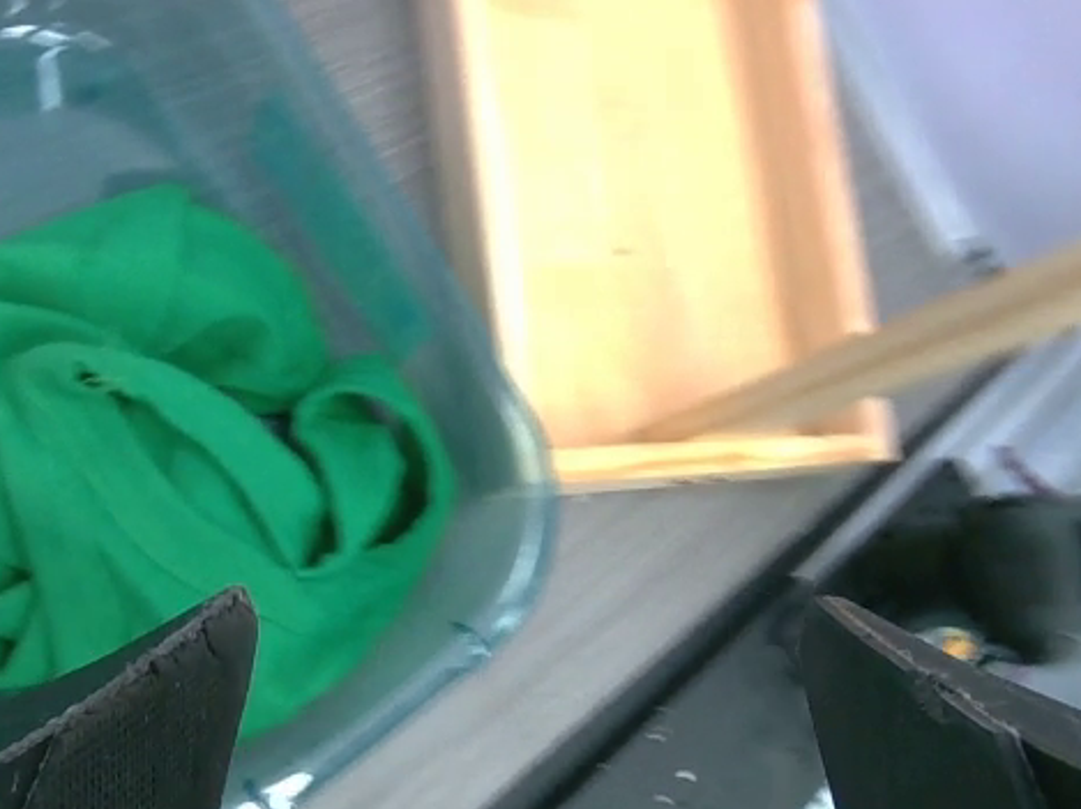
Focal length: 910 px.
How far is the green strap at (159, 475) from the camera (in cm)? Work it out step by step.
Physical span ≈ 20.3 cm
Edge pixels: (43, 227), (277, 725)
Span in the image = √((277 − 43)² + (725 − 227)²) = 550 px
Distance from the camera = focal length × physical span / span in the image = 910 × 20.3 / 550 = 33.6 cm
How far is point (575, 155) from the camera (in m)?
0.506
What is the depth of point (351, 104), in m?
0.458
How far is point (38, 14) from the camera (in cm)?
38.1
